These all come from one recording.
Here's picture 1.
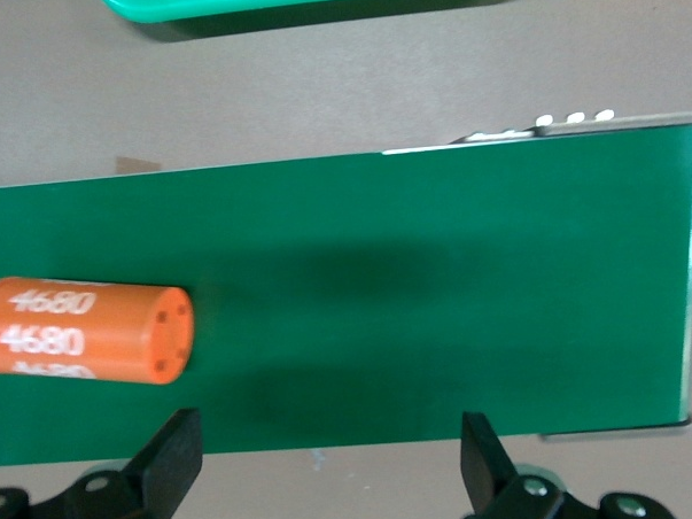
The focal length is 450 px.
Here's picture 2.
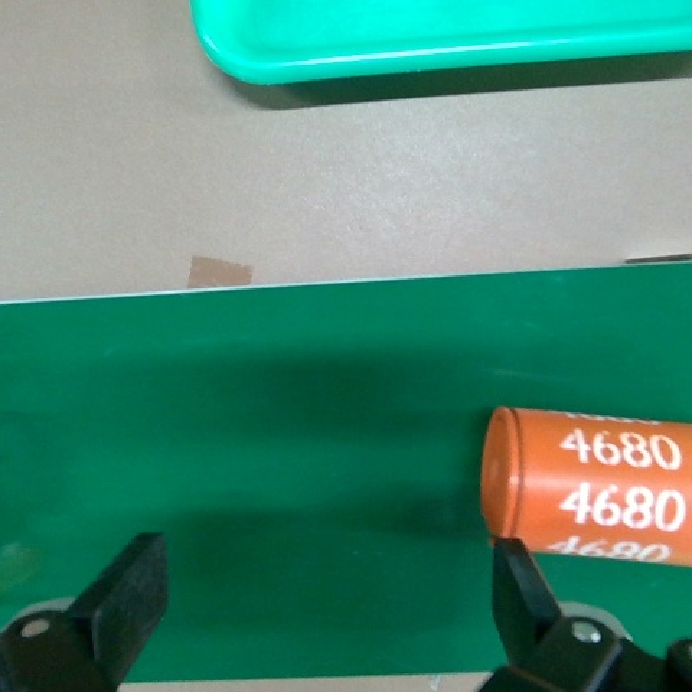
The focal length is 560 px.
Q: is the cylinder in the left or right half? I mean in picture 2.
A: right
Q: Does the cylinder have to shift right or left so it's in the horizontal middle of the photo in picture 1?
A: right
